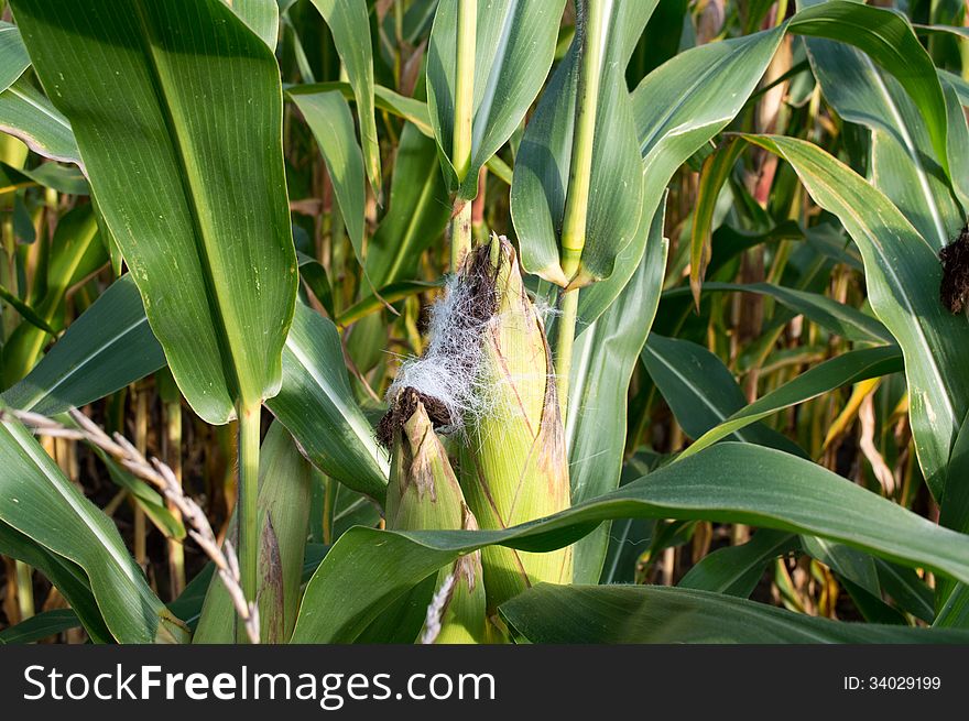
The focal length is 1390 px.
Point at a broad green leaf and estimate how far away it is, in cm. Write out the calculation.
Location: (608, 393)
Edges: (575, 581), (661, 211)
Apparent size = √((661 − 575)² + (581 − 211)²) = 380 px
Real size ≈ 28.0 cm
Depth = focal length × real size / apparent size = 1390 × 28.0 / 380 = 102.4 cm
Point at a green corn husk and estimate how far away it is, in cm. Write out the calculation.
Location: (513, 433)
Edges: (503, 238), (520, 591)
Apparent size = √((520 − 503)² + (591 − 238)²) = 353 px
Real size ≈ 21.3 cm
Depth = focal length × real size / apparent size = 1390 × 21.3 / 353 = 83.9 cm
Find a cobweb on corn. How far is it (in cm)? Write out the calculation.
Location: (465, 351)
Edges: (441, 430), (502, 237)
Apparent size = √((502 − 441)² + (430 − 237)²) = 202 px
Real size ≈ 12.2 cm
Depth = focal length × real size / apparent size = 1390 × 12.2 / 202 = 84.0 cm
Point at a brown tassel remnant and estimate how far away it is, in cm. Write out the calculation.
Location: (407, 411)
Edges: (377, 427), (443, 403)
Apparent size = √((443 − 377)² + (427 − 403)²) = 70 px
Real size ≈ 4.2 cm
Depth = focal length × real size / apparent size = 1390 × 4.2 / 70 = 83.4 cm
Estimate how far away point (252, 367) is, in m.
0.797
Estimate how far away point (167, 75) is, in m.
0.706
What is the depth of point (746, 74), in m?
0.999
